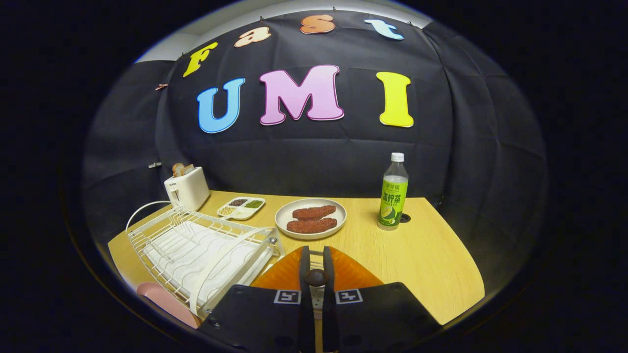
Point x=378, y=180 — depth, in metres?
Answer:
0.64 m
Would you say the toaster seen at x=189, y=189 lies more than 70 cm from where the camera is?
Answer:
no
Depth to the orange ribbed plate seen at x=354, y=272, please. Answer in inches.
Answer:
3 in
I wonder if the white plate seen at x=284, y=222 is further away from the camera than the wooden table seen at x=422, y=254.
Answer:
yes
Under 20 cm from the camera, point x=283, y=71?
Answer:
no
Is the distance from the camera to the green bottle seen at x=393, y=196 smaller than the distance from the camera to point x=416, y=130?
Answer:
yes
